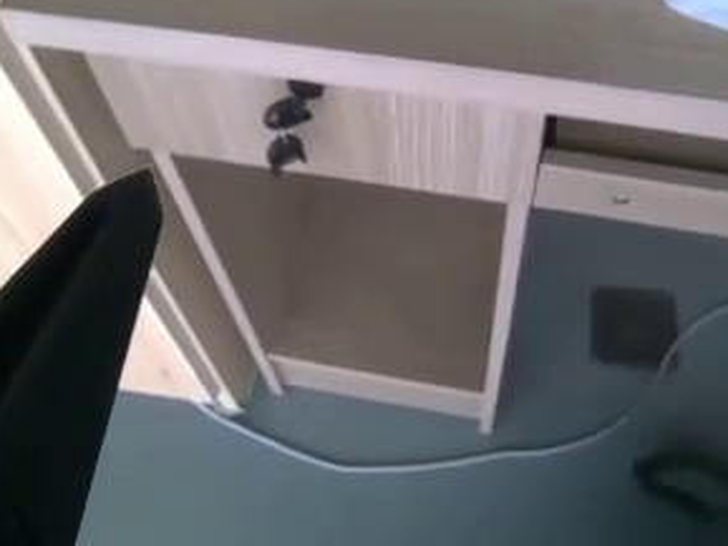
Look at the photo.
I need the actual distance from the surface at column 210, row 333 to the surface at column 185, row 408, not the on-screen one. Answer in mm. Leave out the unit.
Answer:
201
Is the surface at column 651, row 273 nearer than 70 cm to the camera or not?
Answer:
No
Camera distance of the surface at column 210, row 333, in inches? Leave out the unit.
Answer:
33.4
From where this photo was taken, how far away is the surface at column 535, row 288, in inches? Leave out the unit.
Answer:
41.8
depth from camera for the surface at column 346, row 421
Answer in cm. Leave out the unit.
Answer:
99.1
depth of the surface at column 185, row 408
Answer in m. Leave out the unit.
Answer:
1.012
